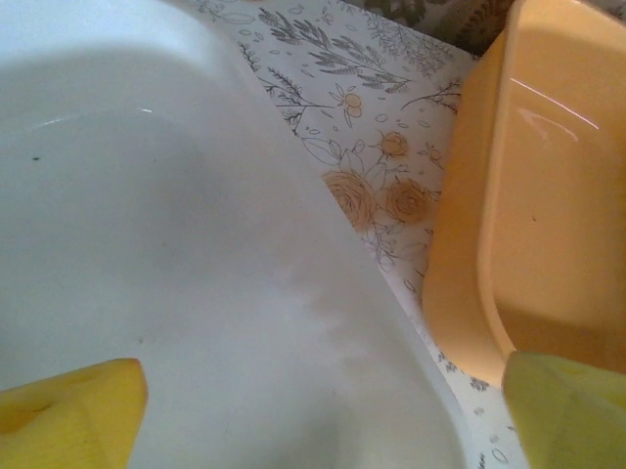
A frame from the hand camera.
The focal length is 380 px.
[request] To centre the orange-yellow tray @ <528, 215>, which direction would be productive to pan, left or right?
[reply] Right
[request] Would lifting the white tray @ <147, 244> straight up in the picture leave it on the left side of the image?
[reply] Yes
